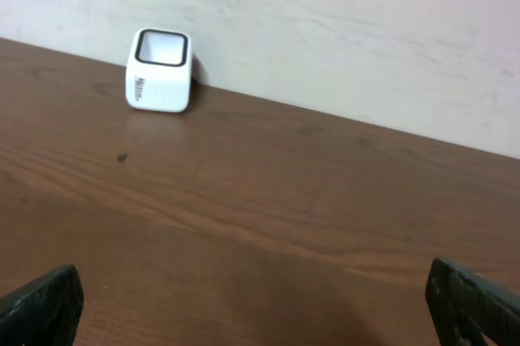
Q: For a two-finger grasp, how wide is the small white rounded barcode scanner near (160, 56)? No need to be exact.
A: 3 in
